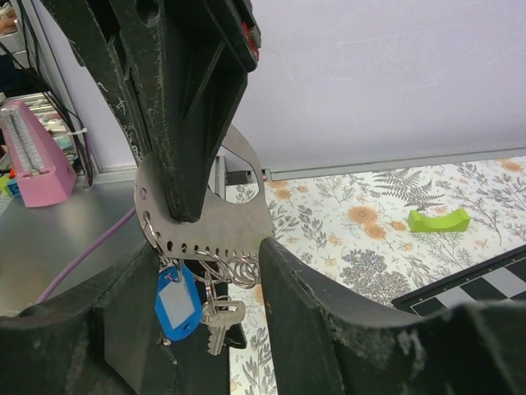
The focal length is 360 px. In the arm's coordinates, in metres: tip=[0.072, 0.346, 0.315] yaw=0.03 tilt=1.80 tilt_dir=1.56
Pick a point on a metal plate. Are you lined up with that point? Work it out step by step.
Metal plate: pixel (229, 230)
Spot straight below the gripper: below the picture
Offset right in the picture ≈ 0.008 m
Offset up in the picture ≈ 0.029 m
Picture right, in the arm's axes = (cos(yaw), sin(yaw)) = (cos(0.03), sin(0.03)) = (1.000, 0.030)
Picture up, in the arm's axes = (-sin(yaw), cos(yaw)) = (-0.030, 1.000)
Move = offset right · picture right + offset up · picture up = 0.008 · (1.000, 0.030) + 0.029 · (-0.030, 1.000) = (0.007, 0.029) m
Goal = tip + move = (0.072, 0.346) + (0.007, 0.029) = (0.079, 0.375) m
Length of the move = √(0.007² + 0.029²) = 0.030 m
Lined up (within 0.02 m)? 0.030 ≥ 0.02, so no
